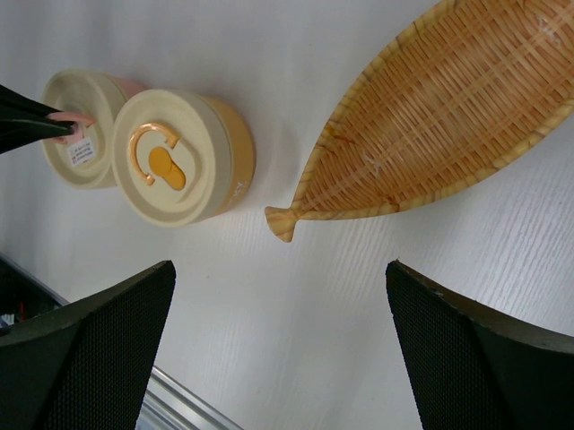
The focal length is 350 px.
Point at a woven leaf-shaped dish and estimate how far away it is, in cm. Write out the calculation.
Location: (471, 85)
Opposite edges: (376, 56), (474, 182)
Apparent size = √((474 − 376)² + (182 − 56)²) = 160 px
True size ≈ 10.5 cm
Distance from the camera = focal length × true size / apparent size = 350 × 10.5 / 160 = 23.0 cm
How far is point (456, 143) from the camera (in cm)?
24.2
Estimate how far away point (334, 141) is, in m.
0.259
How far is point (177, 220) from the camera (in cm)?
30.1
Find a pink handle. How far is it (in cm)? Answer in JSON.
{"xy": [73, 116], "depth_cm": 32.5}
